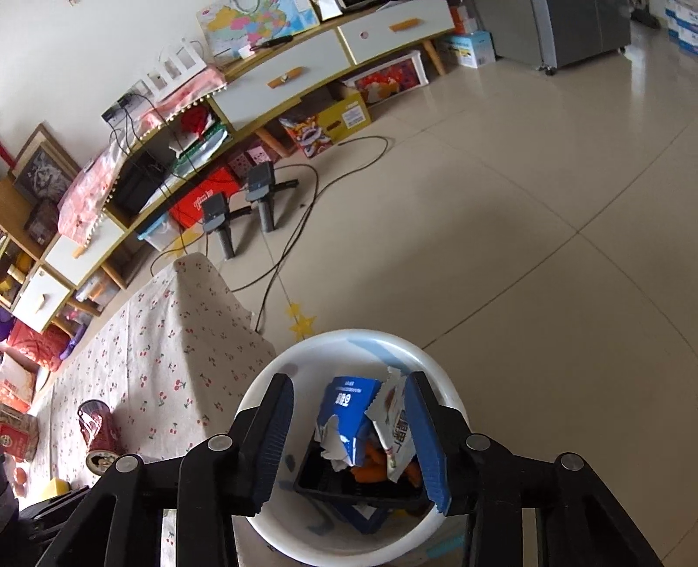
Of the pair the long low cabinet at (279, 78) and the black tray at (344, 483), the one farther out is the long low cabinet.
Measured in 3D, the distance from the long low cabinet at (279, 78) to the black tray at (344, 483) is 114 centimetres.
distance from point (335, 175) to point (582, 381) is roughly 87 centimetres
